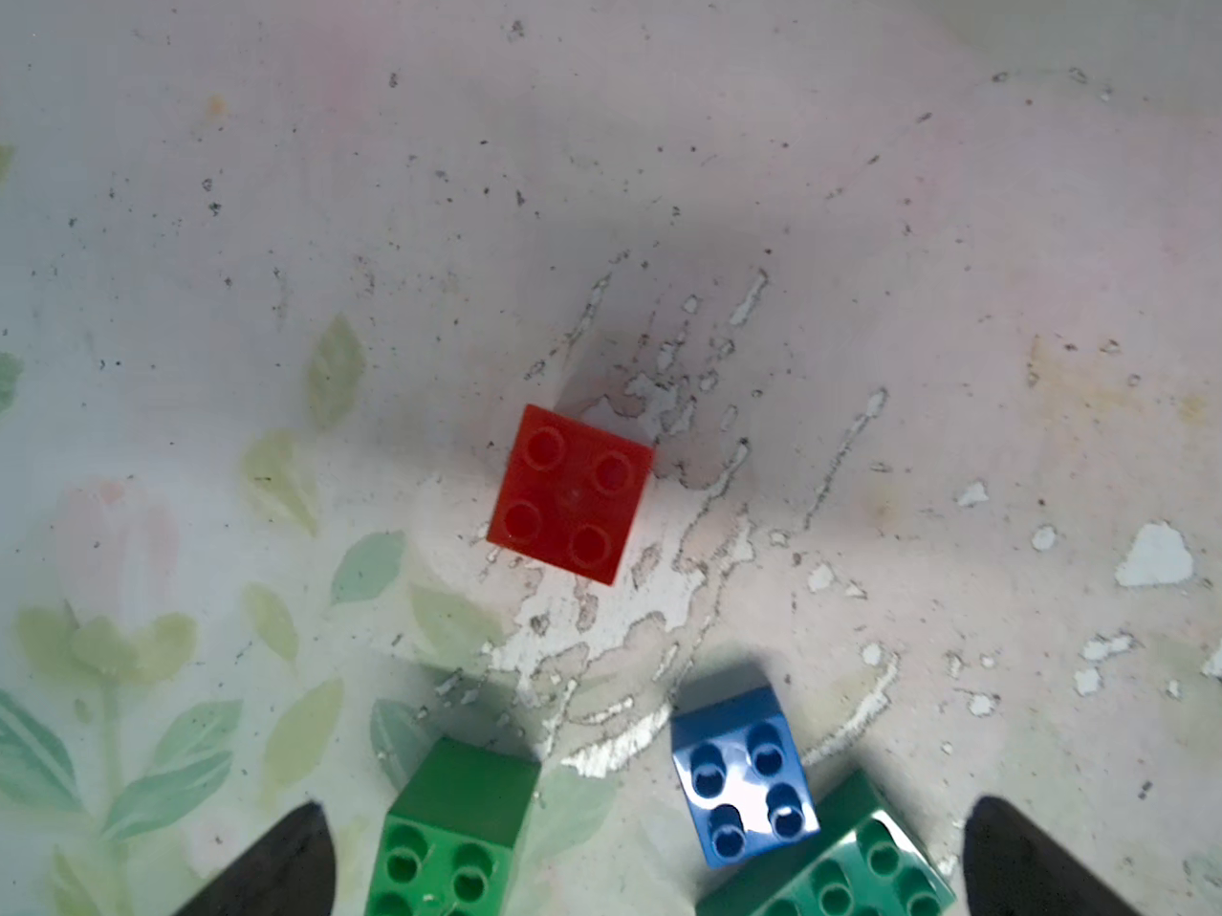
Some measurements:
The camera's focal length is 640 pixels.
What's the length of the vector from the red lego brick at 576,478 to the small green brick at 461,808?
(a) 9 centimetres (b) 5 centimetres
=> (a) 9 centimetres
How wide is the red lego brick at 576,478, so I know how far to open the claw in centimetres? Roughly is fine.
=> 3 centimetres
